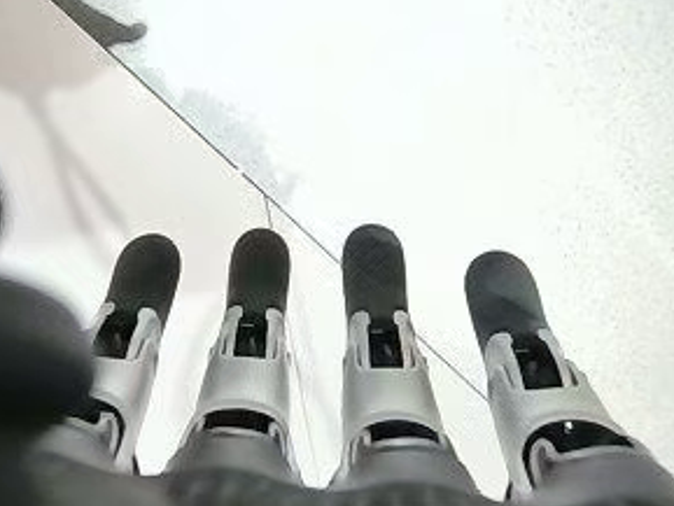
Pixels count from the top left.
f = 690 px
(1) Report the depth value at the spot at pixel (658, 141). Reply in plain English.
Solution: Roughly 0.681 m from the viewpoint.
(2) Depth to the spot at pixel (558, 145), please. Reply in plain English.
Solution: Roughly 0.666 m.
(3) Need the camera-distance difference: the spot at pixel (635, 43) minus the spot at pixel (124, 8). Reply in plain English.
Solution: 0.086 m behind.
(4) how far the spot at pixel (635, 43) from the spot at pixel (297, 115)
Reply in plain English.
Solution: Estimated: 0.297 m.
(5) What's the z-distance of the spot at pixel (579, 236) from the camera? Reply in plain English.
Solution: About 0.711 m.
(6) what depth is the spot at pixel (281, 31) at
Reply in plain English.
Solution: I'd estimate 0.581 m.
(7) Q: distance between the spot at pixel (558, 145) and the spot at pixel (658, 141)? Reply in plain English.
Solution: They're about 0.094 m apart.
(8) What distance is there between the spot at pixel (579, 236) and the spot at pixel (281, 31)? Reply in plain English.
Solution: Looks like 0.353 m.
